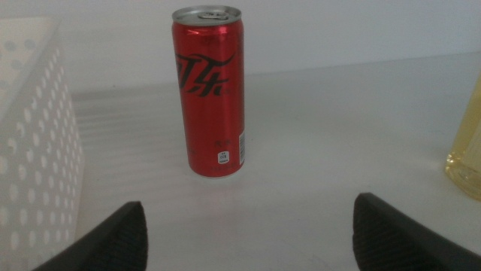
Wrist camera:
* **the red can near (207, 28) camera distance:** 243 mm.
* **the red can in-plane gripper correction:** 27 mm to the left, then 56 mm up.
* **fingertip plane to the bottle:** 185 mm.
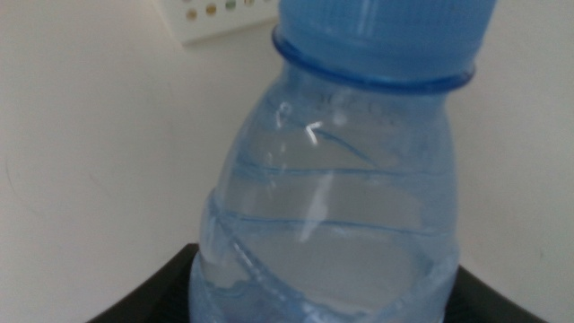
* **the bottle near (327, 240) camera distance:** 220 mm.
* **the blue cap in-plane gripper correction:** 87 mm to the right, then 48 mm up.
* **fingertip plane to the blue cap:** 244 mm.
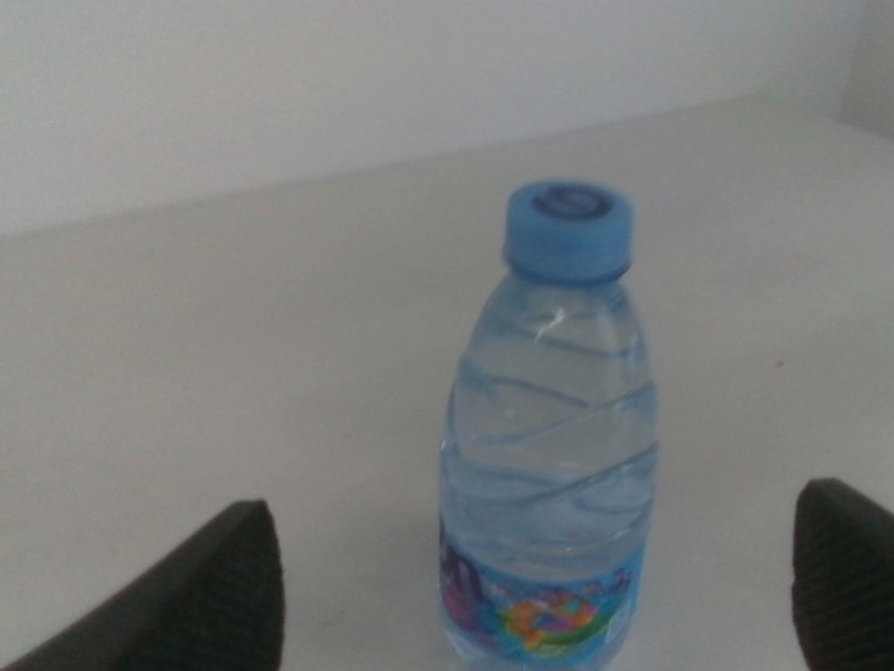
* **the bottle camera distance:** 227 mm.
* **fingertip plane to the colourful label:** 96 mm.
